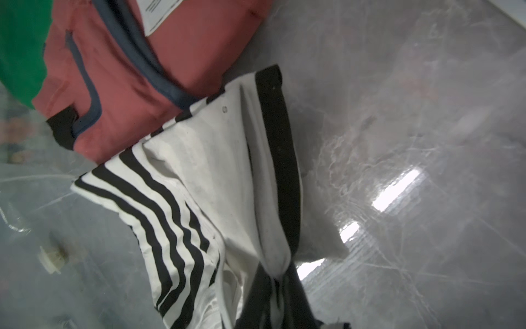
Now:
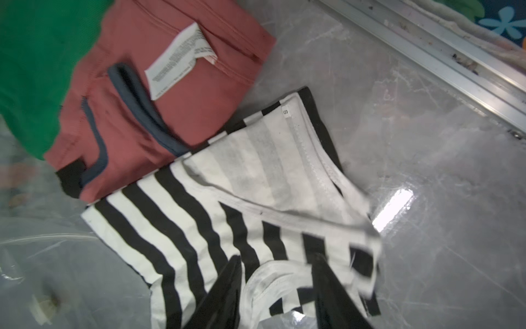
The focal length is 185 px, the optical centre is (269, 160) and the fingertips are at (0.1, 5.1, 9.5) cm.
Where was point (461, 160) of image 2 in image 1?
[516, 117]
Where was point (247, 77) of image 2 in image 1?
[260, 3]
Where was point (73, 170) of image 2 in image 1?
[64, 118]
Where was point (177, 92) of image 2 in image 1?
[174, 24]
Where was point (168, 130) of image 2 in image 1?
[164, 72]
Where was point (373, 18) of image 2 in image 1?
out of view
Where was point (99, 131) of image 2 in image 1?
[88, 73]
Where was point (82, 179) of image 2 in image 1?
[75, 129]
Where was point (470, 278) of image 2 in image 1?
[500, 252]
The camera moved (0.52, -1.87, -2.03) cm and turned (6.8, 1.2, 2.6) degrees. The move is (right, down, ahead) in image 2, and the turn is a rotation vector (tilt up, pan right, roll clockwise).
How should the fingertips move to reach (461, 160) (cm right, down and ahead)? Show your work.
Match in image 1: (516, 117)
Lens distortion: small
With the camera's turn undone = (516, 117) rotated by (-6.8, -1.2, -2.6) degrees = (498, 130)
Parallax in x = 498 − 461 = 37 px
Pixels from centre = 498 − 269 = 229 px
Depth = (focal length × move right − pixels from centre × move ahead) ÷ parallax = (185 × 0.52 − 229 × (-2.03)) ÷ 37 = (96.2 − (-464.87)) ÷ 37 = 561.07 ÷ 37 = 15.2 cm
Right of the camera = (x − centre x) × depth ÷ focal length = (461 − 269) × 15.2 ÷ 185 = 15.8 cm
Down from the camera = (y − centre y) × depth ÷ focal length = (160 − 160) × 15.2 ÷ 185 = 0.0 cm
From the fingertips = (right, down, depth) − fingertips = (15.8, 0.0, 15.2) − (0.1, 5.1, 9.5) = (15.7, -5.1, 5.7) cm
Between the fingers? no
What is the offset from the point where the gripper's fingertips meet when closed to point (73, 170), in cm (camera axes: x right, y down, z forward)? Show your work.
Match in image 1: (64, 118)
Lens distortion: small, but non-square pixels can throw off triangulation
Depth by eye ≈ 21.7 cm
Right of the camera ≈ -23.2 cm
Down from the camera ≈ 1.1 cm
From the fingertips = (right, down, depth) − fingertips = (-23.2, 1.1, 21.7) − (0.1, 5.1, 9.5) = (-23.3, -4.0, 12.2) cm
Between the fingers? no
